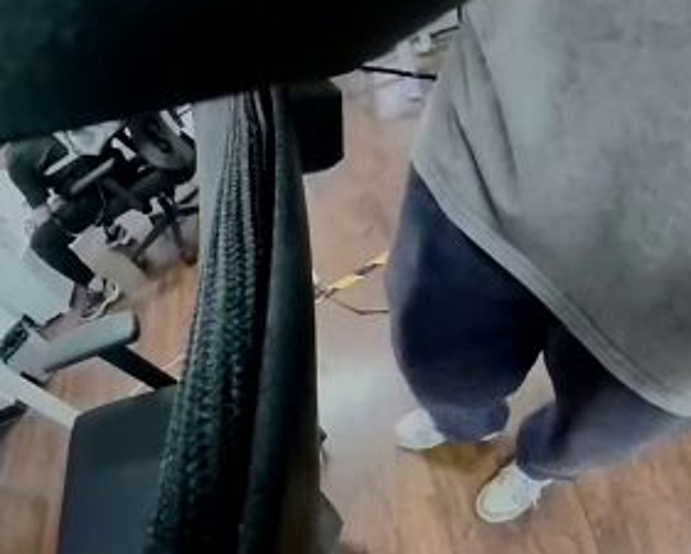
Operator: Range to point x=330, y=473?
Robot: 92.4 centimeters.
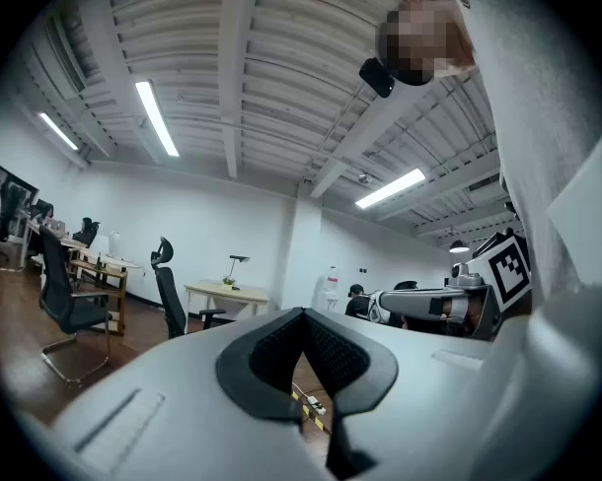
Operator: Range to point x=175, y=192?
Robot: 222.9 centimeters.
